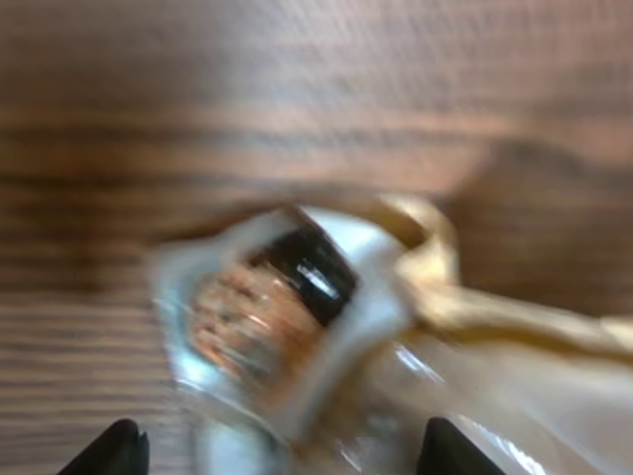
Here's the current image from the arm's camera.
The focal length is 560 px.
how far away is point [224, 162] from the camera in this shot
Roughly 12 cm.
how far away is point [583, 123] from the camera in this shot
Roughly 14 cm.
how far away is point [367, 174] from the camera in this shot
Roughly 13 cm.
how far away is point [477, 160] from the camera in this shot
Roughly 13 cm.
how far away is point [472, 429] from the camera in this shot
Roughly 15 cm.
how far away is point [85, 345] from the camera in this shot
Roughly 12 cm.
